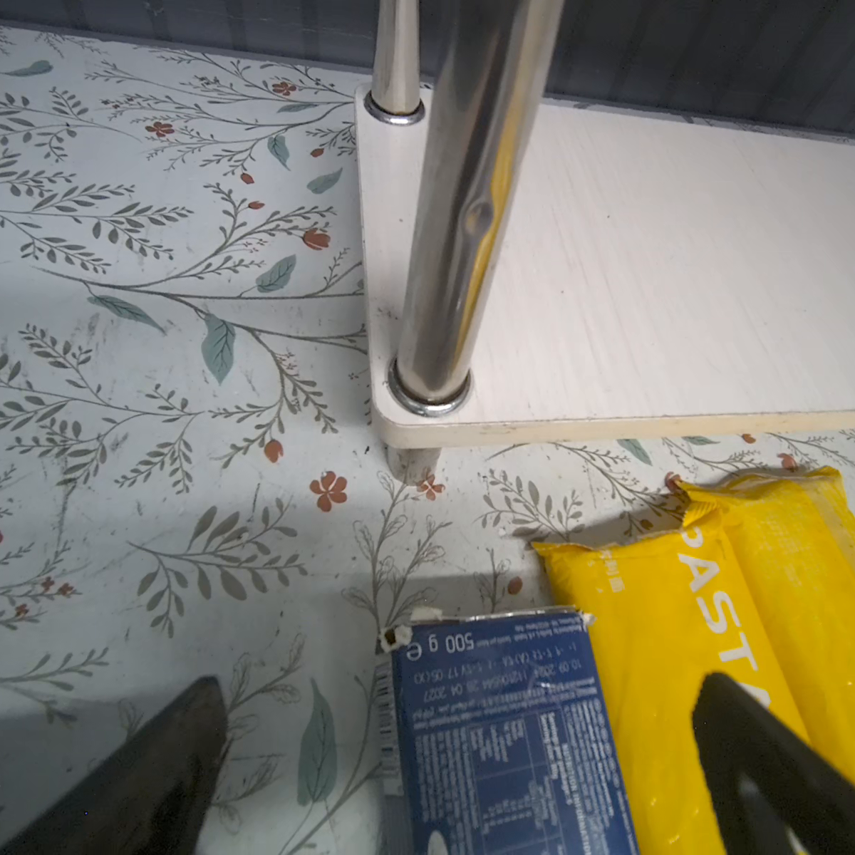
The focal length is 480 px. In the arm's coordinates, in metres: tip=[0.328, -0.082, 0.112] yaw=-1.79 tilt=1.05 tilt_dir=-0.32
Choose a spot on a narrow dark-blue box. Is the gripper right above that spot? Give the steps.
Narrow dark-blue box: at (499, 752)
Where the gripper would land: (421, 718)
Gap right in the picture: about 0.025 m
Gap up in the picture: about -0.008 m
Picture right, in the arm's axes = (cos(yaw), sin(yaw)) = (cos(-1.79), sin(-1.79)) = (-0.217, -0.976)
Picture up, in the arm's axes = (-sin(yaw), cos(yaw)) = (0.976, -0.217)
Move = gap right * picture right + gap up * picture up = 0.025 * (-0.217, -0.976) + (-0.008) * (0.976, -0.217) = (-0.013, -0.023) m
Goal = tip + move = (0.328, -0.082) + (-0.013, -0.023) = (0.315, -0.105) m
Distance to move = sqrt((-0.013)^2 + (-0.023)^2) = 0.026 m
Lined up (within 0.02 m)? 0.026 >= 0.02, so no
